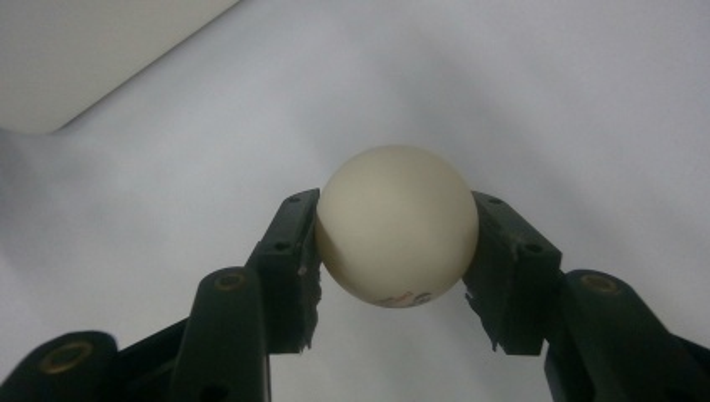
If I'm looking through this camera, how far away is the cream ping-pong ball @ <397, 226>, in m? 0.078 m
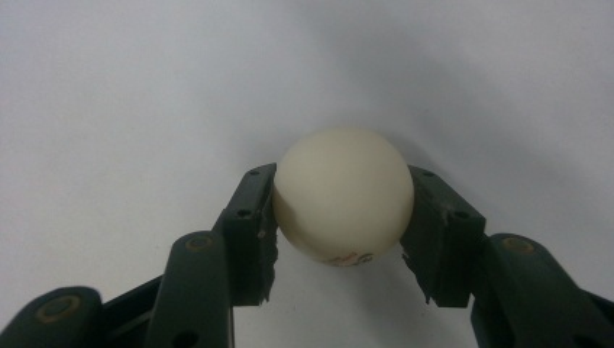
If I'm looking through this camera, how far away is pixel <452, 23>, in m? 0.123 m
